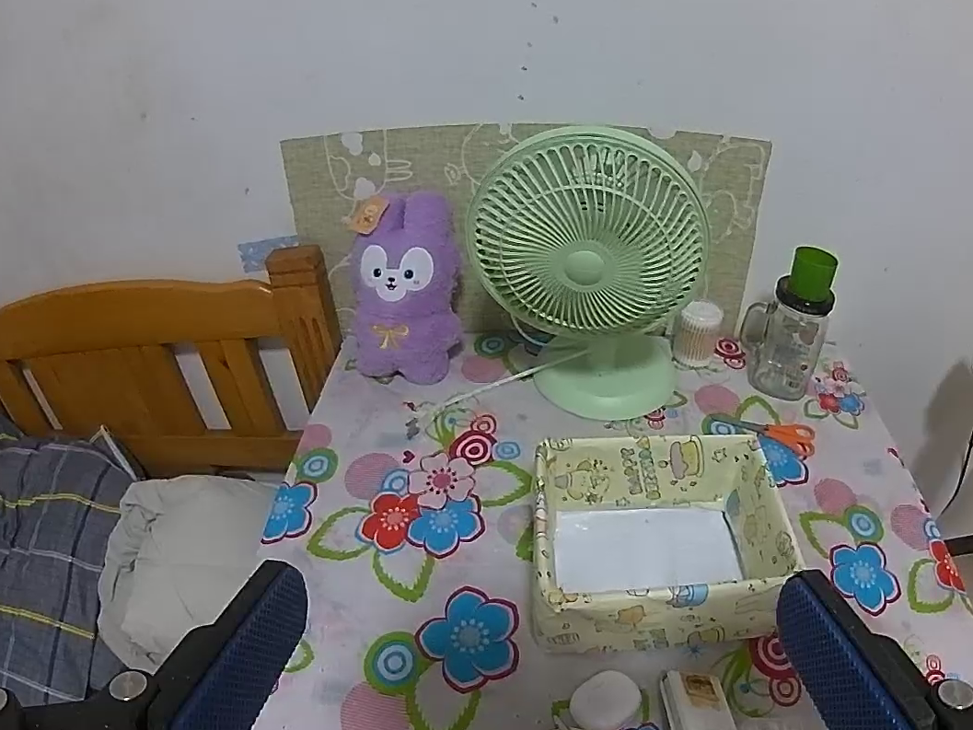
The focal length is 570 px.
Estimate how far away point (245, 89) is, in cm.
53.0
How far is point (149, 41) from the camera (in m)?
0.46
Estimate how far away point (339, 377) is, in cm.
69.2
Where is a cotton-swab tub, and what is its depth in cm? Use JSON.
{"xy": [699, 331], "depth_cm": 67.5}
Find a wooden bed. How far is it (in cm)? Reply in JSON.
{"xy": [135, 366], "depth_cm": 74.6}
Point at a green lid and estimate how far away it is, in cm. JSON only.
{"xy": [813, 272], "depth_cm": 55.6}
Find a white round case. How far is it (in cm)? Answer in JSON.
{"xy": [607, 698], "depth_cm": 37.8}
